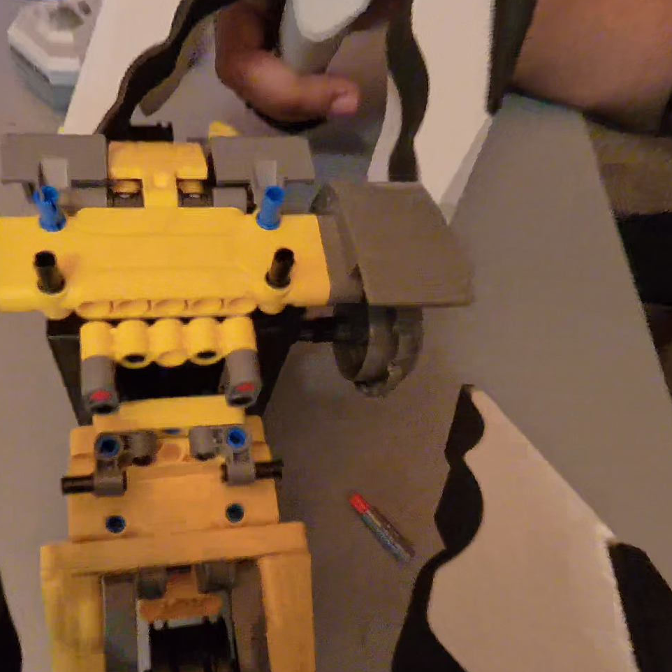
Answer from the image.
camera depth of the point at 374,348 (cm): 14
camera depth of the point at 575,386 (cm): 28
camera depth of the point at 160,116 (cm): 34
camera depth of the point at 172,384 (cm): 14
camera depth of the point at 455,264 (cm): 13
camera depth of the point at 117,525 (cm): 12
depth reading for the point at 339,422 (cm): 25
